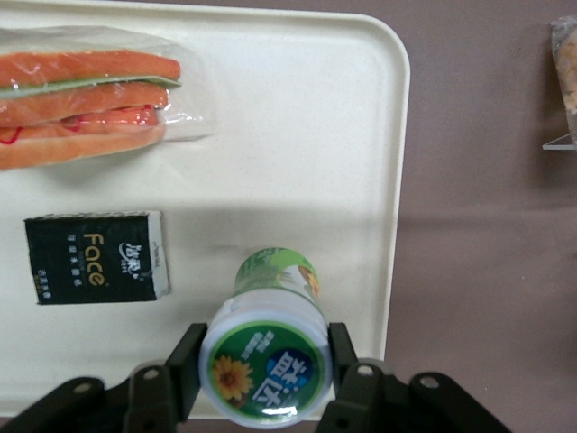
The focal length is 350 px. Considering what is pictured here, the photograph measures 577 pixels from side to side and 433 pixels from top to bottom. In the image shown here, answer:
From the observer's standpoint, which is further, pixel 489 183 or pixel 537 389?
pixel 537 389

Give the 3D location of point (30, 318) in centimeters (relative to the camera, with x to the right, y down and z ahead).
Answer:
(-18.1, 7.0, 23.7)

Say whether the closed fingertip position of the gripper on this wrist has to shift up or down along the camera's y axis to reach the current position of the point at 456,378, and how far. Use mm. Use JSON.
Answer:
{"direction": "down", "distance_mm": 66}

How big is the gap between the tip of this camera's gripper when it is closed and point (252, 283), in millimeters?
25

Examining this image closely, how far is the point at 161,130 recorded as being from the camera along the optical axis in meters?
0.21

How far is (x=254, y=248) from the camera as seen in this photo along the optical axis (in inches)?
9.15

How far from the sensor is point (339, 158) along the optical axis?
0.22 metres

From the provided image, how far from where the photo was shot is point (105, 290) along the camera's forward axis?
0.668 ft

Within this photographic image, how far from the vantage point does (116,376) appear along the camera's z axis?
0.24 metres

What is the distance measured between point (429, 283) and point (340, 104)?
0.449 feet

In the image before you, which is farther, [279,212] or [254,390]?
[279,212]

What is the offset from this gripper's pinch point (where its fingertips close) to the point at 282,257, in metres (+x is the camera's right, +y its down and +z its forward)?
(0.004, -0.029, 0.056)

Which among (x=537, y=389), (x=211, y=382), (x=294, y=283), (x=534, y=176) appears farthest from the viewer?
(x=537, y=389)

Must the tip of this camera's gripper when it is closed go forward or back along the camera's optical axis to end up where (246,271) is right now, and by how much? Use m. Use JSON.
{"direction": "forward", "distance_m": 0.050}

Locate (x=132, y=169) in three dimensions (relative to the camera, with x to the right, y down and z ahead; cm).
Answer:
(-10.3, -3.1, 22.1)

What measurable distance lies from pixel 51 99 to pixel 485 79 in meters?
0.24

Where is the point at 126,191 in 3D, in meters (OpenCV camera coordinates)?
(-0.107, -0.016, 0.224)

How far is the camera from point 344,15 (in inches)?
8.03

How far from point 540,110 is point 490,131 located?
0.03 m

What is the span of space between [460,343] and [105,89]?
0.900 ft

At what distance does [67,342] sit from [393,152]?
0.26 m

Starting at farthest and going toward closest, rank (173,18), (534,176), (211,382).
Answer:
(534,176), (173,18), (211,382)

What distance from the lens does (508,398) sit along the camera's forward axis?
259 millimetres

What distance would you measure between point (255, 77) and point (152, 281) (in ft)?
0.46

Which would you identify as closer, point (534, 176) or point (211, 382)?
point (211, 382)

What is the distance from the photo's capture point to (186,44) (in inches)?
8.25

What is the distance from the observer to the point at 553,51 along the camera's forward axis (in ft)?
0.71
